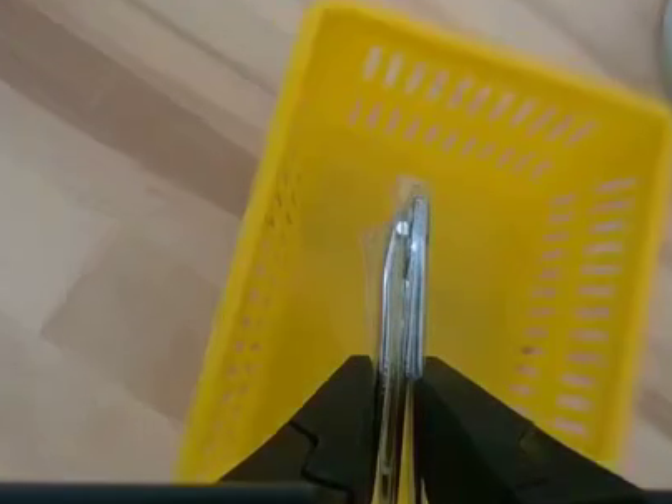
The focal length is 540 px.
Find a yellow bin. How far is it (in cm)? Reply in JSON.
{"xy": [534, 148], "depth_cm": 18.0}
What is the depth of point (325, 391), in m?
0.09
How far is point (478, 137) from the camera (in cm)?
18.1
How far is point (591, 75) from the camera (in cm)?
21.8
